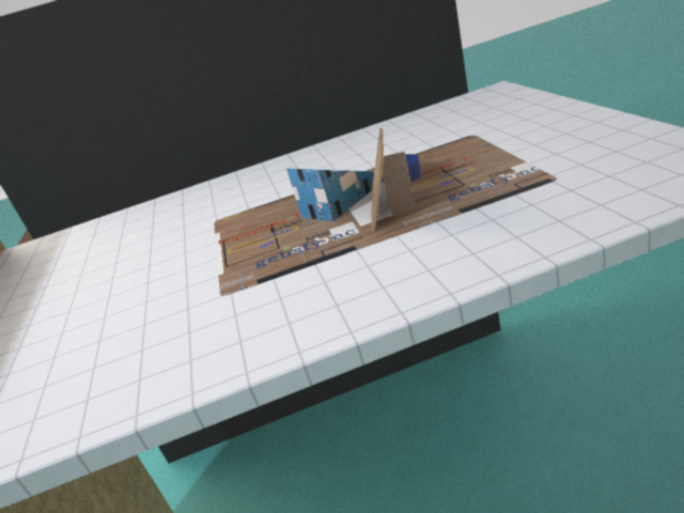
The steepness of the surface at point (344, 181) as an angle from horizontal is 90°.
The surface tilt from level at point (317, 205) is 90°.
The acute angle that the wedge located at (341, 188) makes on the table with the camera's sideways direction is 52°.
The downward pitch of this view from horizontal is 29°.
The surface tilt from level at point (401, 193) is 90°.
